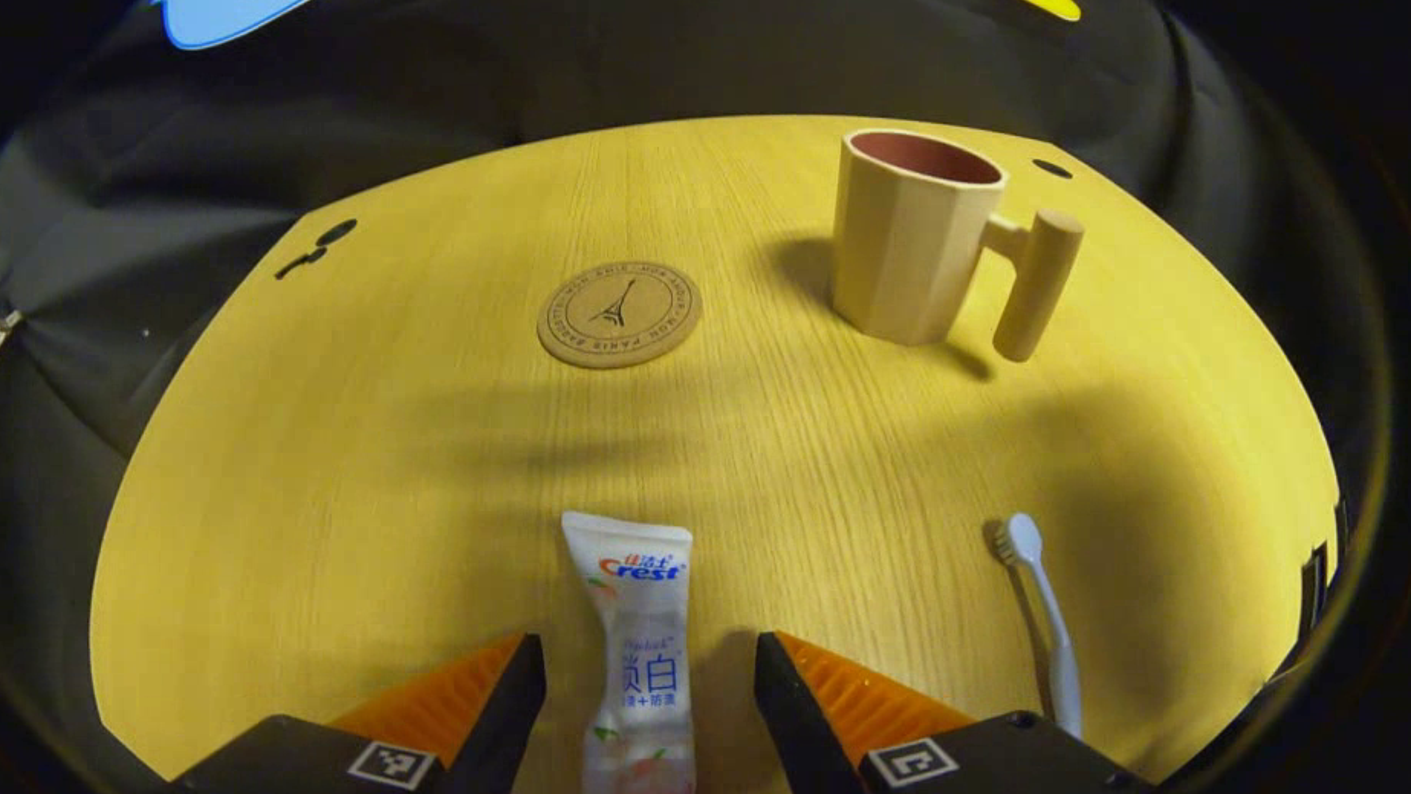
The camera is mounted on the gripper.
If columns are counted from the image's right edge, is the white toothpaste tube's column number minus the beige cup's negative or positive?
Positive.

Picture a shutter sliding down over the image from the top. Which gets covered first: the beige cup or the white toothpaste tube?
The beige cup.

After rotating the image a quarter turn to the right, would the white toothpaste tube sit above or below the beige cup?
Above.

